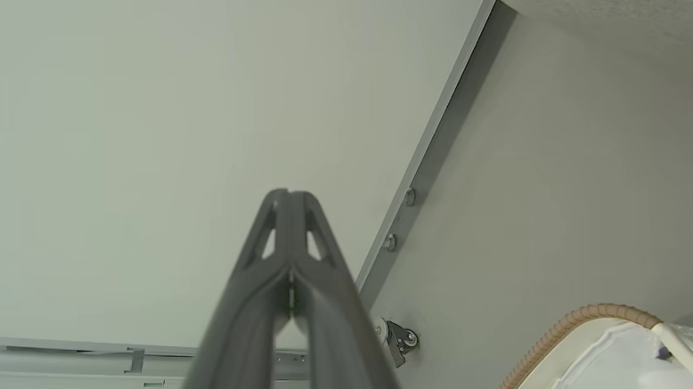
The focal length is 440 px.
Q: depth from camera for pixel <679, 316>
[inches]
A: 18.3
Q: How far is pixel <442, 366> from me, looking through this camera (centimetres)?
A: 76.1
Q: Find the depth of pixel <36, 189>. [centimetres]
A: 59.7
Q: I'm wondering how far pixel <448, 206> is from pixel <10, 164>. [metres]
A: 0.707
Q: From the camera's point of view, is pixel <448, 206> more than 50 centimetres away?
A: yep
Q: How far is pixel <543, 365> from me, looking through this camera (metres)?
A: 0.435
